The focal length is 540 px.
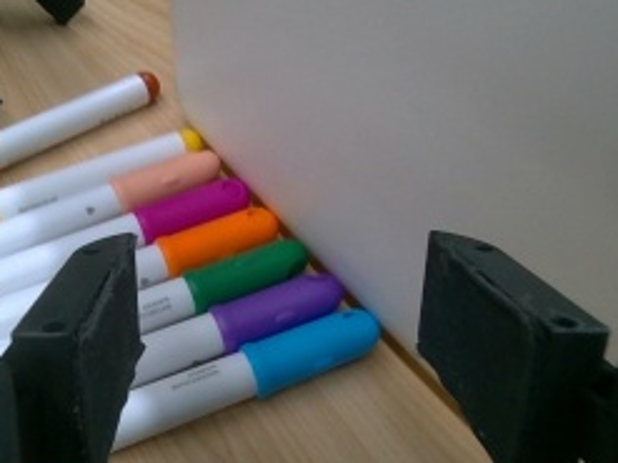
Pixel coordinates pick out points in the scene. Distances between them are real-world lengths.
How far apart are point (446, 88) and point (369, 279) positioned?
7.6 cm

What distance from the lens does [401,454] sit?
6.79 inches

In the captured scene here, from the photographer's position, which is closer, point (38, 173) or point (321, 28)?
point (321, 28)

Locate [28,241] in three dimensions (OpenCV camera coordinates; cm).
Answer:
(-10.1, 0.4, 18.4)

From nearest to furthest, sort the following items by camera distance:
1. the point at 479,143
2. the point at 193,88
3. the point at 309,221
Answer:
the point at 479,143
the point at 309,221
the point at 193,88

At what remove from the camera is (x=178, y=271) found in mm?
187

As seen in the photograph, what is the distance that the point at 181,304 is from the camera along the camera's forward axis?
177 millimetres

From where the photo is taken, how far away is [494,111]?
115mm

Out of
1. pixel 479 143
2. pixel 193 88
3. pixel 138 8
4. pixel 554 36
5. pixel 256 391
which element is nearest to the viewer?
pixel 554 36

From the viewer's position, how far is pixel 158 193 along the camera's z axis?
20.8 centimetres

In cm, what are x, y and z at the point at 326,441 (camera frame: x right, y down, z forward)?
(0.5, 6.5, 17.1)

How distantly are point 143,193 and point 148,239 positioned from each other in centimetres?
2.2

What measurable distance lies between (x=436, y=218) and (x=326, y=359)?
0.200 feet

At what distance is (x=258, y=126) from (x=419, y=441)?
11.6cm

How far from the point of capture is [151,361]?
162mm

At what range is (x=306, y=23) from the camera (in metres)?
0.146

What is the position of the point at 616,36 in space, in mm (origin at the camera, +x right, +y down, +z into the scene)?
(48, -31, 92)

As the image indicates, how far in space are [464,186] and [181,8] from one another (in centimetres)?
12.9

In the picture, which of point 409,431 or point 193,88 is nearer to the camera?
point 409,431

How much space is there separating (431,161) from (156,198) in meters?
0.115

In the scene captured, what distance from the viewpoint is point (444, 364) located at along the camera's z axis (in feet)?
0.311

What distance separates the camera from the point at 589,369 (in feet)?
0.239

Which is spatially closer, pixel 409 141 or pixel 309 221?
pixel 409 141
